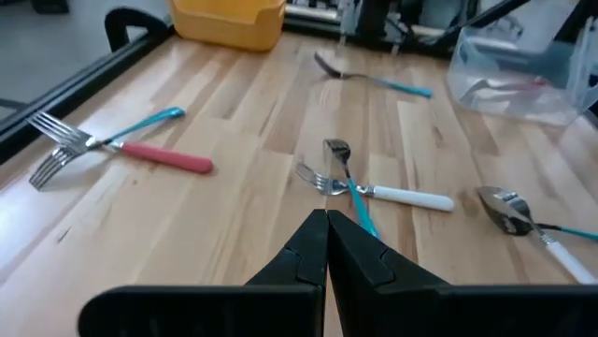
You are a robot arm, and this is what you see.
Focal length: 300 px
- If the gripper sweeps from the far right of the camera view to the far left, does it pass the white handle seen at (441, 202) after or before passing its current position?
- before
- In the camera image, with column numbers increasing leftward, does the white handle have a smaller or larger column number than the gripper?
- smaller
